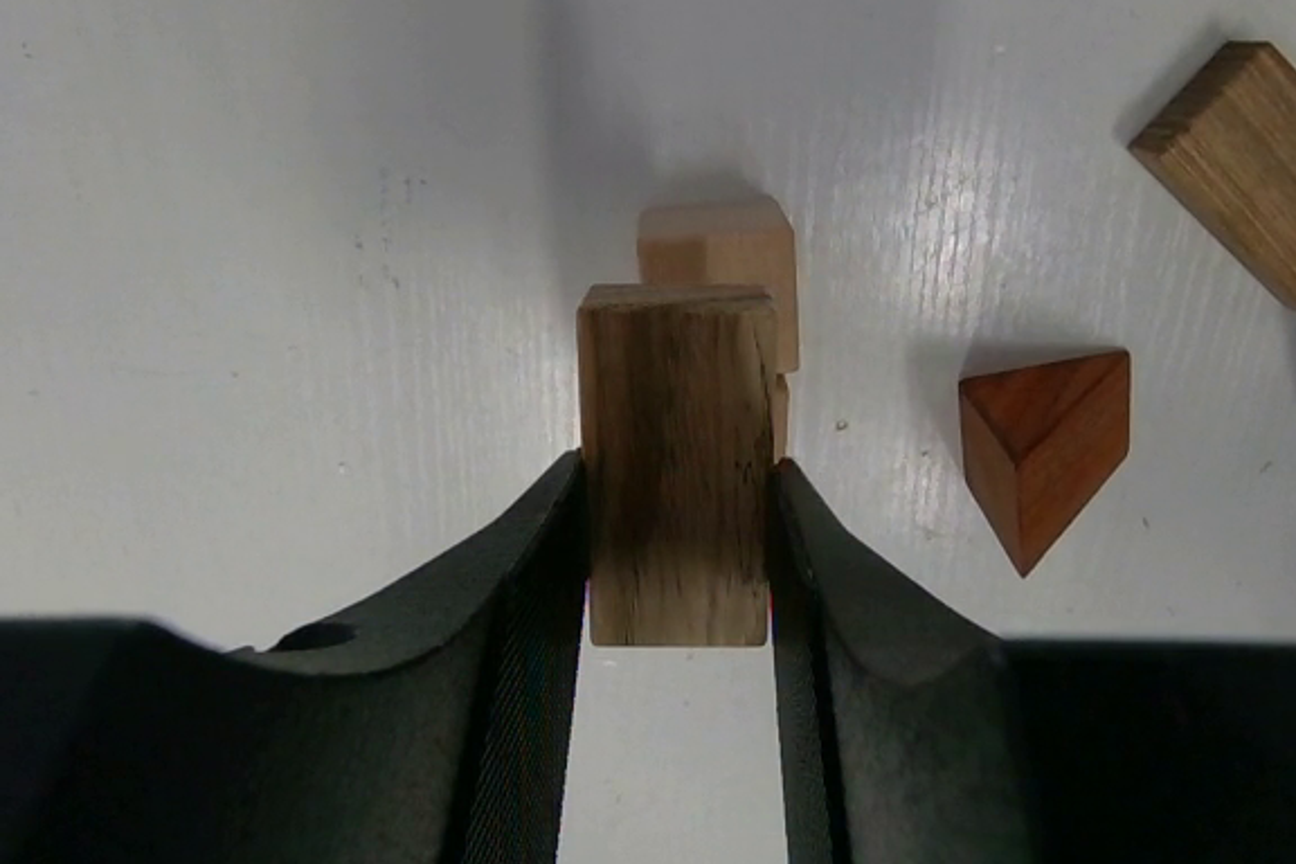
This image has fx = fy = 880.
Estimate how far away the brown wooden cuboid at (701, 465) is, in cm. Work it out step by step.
Real size ~ 2.8 cm
Opposite edges: (586, 465), (772, 465)
Size in pixels = 772 - 586 = 186 px
Distance = focal length * real size / size in pixels = 880 * 2.8 / 186 = 13.2 cm
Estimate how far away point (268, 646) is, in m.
0.232
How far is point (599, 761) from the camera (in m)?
0.252
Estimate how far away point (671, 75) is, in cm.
18.2
